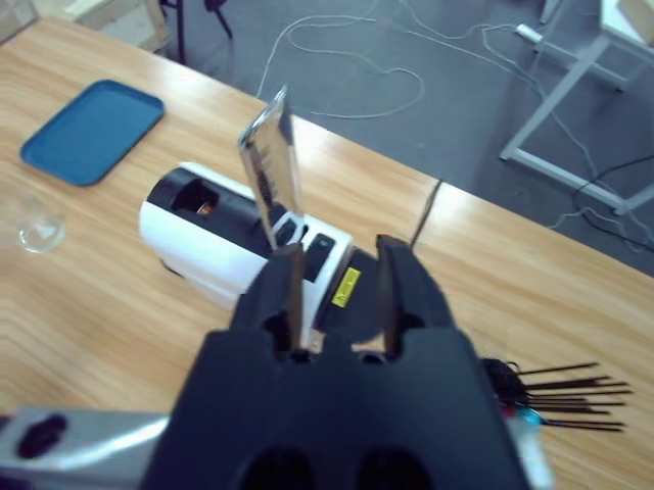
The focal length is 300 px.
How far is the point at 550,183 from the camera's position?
1.68 meters

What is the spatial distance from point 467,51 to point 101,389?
2685 millimetres

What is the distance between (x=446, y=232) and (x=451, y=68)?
1974mm

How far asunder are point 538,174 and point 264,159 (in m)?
1.97

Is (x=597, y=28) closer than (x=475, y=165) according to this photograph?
No

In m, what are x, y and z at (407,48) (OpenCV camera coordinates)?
(0.483, -1.428, 2.037)

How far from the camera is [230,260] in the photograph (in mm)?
281

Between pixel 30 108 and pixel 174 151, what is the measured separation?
1.014 feet

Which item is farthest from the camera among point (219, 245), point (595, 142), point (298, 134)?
point (595, 142)

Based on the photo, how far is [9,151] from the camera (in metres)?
0.53

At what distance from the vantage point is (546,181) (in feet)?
5.51

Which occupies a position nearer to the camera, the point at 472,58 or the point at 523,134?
the point at 523,134

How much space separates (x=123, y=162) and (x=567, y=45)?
3156 mm

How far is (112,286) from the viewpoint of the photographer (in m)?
0.46

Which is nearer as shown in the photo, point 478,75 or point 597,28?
point 478,75

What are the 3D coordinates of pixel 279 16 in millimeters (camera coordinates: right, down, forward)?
(-376, -1632, 2016)

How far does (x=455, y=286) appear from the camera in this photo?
0.52 meters

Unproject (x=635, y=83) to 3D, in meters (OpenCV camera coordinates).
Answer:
(2.327, -1.376, 2.243)

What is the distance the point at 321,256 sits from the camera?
0.901ft

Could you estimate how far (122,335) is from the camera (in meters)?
0.43

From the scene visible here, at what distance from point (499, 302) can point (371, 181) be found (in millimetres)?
318

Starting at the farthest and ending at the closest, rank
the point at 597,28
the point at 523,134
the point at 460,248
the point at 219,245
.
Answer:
the point at 597,28, the point at 523,134, the point at 460,248, the point at 219,245

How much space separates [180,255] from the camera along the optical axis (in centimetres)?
29.7
